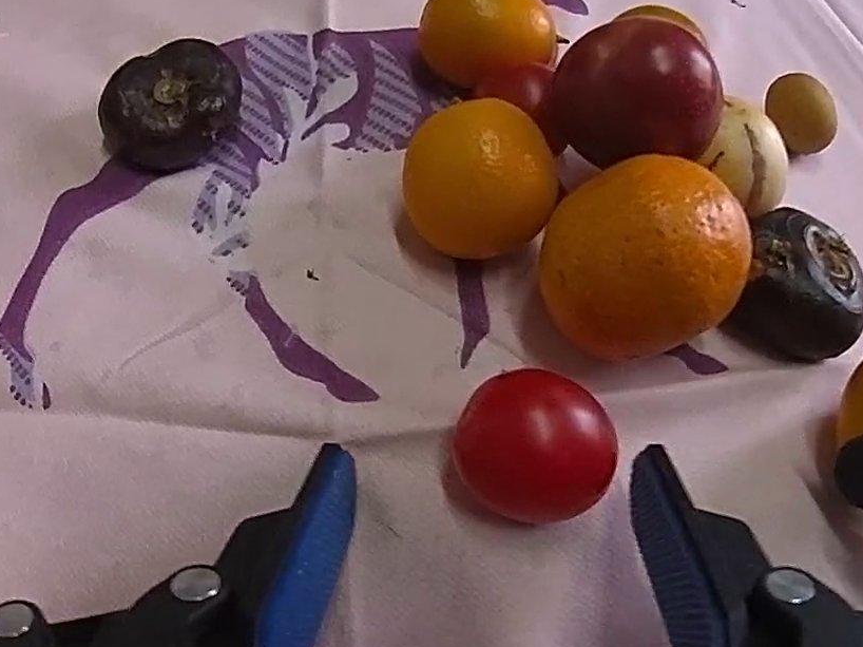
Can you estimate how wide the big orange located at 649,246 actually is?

46 millimeters

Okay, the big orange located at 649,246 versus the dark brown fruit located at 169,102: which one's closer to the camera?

the big orange

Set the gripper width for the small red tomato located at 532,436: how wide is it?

30 millimeters

